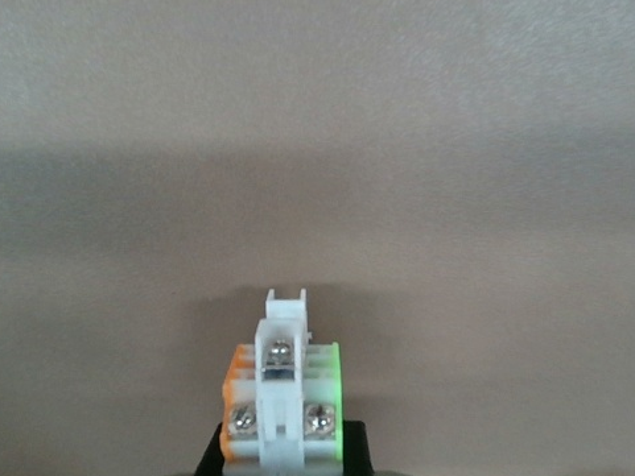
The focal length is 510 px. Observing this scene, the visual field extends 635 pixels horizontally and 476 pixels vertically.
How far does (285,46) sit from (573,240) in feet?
0.347

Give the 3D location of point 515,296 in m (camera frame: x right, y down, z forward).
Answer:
(0.064, 0.019, 0.164)

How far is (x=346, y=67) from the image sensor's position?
0.145 meters

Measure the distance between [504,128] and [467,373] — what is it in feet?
0.265

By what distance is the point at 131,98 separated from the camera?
0.145 meters

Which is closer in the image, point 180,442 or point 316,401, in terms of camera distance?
point 316,401

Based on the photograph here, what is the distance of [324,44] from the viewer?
0.468 ft

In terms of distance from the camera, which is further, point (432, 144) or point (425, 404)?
point (425, 404)

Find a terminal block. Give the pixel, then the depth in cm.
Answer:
(284,392), 13.0 cm

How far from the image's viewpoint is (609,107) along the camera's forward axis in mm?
150

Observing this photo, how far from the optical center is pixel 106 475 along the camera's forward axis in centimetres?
17.6

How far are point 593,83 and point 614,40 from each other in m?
0.013

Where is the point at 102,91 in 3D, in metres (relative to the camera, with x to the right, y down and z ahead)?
(-0.060, -0.041, 0.144)

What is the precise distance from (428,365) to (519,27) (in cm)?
10.7

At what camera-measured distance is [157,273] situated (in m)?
0.158

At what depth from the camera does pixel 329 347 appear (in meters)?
0.152

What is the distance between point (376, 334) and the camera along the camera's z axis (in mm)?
166
